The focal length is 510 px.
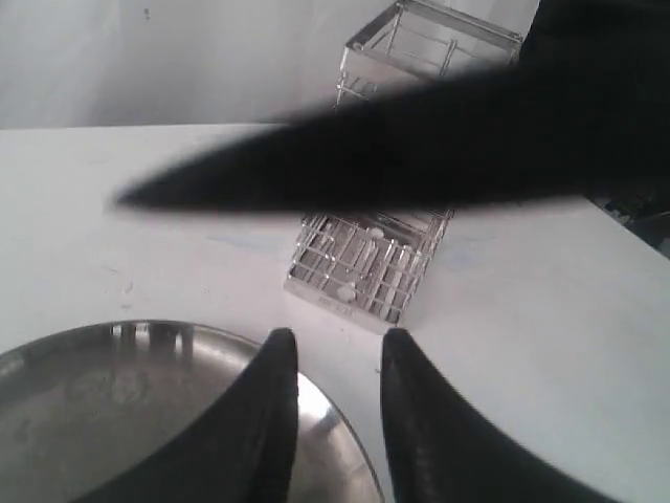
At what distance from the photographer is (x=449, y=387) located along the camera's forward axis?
0.289ft

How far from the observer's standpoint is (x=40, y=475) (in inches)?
10.72

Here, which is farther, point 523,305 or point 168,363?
point 523,305

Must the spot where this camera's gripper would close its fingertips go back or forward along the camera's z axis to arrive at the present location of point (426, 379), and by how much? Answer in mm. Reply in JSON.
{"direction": "back", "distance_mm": 28}

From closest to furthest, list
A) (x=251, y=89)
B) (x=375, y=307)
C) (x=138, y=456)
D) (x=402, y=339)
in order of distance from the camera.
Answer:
(x=402, y=339), (x=138, y=456), (x=375, y=307), (x=251, y=89)

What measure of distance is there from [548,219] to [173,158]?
482mm

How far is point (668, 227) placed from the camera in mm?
2161

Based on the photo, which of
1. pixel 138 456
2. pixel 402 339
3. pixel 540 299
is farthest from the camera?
pixel 540 299

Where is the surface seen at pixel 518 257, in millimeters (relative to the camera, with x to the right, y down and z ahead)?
(212, 33, 591)

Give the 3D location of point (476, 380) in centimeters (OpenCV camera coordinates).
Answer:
(11.6, 12.3, 41.8)

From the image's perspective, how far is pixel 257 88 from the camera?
667mm

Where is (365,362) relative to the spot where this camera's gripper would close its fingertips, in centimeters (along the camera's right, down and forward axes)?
(2.4, 7.2, 28.3)

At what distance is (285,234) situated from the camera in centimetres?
50.9

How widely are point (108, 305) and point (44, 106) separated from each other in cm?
29.1

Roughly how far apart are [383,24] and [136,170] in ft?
0.940

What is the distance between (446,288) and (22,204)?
0.389 m

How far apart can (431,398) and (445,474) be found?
2.1 centimetres

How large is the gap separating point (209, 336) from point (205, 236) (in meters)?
0.135

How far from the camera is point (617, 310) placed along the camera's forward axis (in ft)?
1.825

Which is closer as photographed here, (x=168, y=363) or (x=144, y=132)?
(x=168, y=363)

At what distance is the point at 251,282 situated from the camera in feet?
1.443

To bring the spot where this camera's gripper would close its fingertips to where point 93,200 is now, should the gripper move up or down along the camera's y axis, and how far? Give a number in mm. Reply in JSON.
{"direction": "up", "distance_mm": 57}

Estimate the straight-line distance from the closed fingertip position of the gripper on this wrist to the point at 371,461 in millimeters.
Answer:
245

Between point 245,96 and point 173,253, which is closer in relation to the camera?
point 173,253

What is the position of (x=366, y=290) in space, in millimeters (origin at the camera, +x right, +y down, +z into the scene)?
(30, 56, 460)

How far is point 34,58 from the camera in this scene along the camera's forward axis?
521mm

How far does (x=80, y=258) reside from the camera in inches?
16.11
